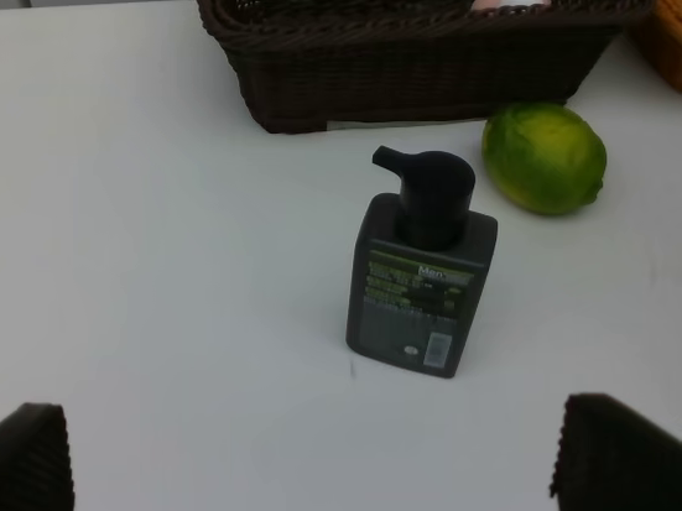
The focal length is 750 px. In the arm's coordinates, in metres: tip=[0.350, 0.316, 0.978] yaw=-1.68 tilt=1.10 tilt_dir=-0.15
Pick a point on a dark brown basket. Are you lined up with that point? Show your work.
Dark brown basket: pixel (410, 51)
Where the gripper would land if lowered straight down: below the picture
Offset right in the picture ≈ 0.087 m
Offset up in the picture ≈ 0.344 m
Picture right, in the arm's axes = (cos(yaw), sin(yaw)) = (cos(-1.68), sin(-1.68)) = (-0.109, -0.994)
Picture up, in the arm's axes = (-sin(yaw), cos(yaw)) = (0.994, -0.109)
Move = offset right × picture right + offset up × picture up = 0.087 × (-0.109, -0.994) + 0.344 × (0.994, -0.109) = (0.332, -0.124) m
Target = tip + move = (0.350, 0.316) + (0.332, -0.124) = (0.682, 0.192) m
Length of the move = √(0.332² + (-0.124)²) = 0.354 m
Lined up (within 0.02 m)? 0.354 ≥ 0.02, so no
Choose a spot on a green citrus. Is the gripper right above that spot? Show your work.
Green citrus: pixel (543, 160)
Where the gripper would land if lowered straight down: below the picture
Offset right in the picture ≈ 0.167 m
Offset up in the picture ≈ 0.276 m
Picture right, in the arm's axes = (cos(yaw), sin(yaw)) = (cos(-1.68), sin(-1.68)) = (-0.109, -0.994)
Picture up, in the arm's axes = (-sin(yaw), cos(yaw)) = (0.994, -0.109)
Move = offset right × picture right + offset up × picture up = 0.167 × (-0.109, -0.994) + 0.276 × (0.994, -0.109) = (0.256, -0.196) m
Target = tip + move = (0.350, 0.316) + (0.256, -0.196) = (0.606, 0.120) m
Length of the move = √(0.256² + (-0.196)²) = 0.322 m
Lined up (within 0.02 m)? 0.322 ≥ 0.02, so no
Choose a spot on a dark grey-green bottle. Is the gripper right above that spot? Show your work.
Dark grey-green bottle: pixel (422, 271)
Where the gripper would land if lowered straight down: below the picture
Offset right in the picture ≈ 0.071 m
Offset up in the picture ≈ 0.159 m
Picture right, in the arm's axes = (cos(yaw), sin(yaw)) = (cos(-1.68), sin(-1.68)) = (-0.109, -0.994)
Picture up, in the arm's axes = (-sin(yaw), cos(yaw)) = (0.994, -0.109)
Move = offset right × picture right + offset up × picture up = 0.071 × (-0.109, -0.994) + 0.159 × (0.994, -0.109) = (0.150, -0.088) m
Target = tip + move = (0.350, 0.316) + (0.150, -0.088) = (0.500, 0.228) m
Length of the move = √(0.150² + (-0.088)²) = 0.174 m
Lined up (within 0.02 m)? 0.174 ≥ 0.02, so no
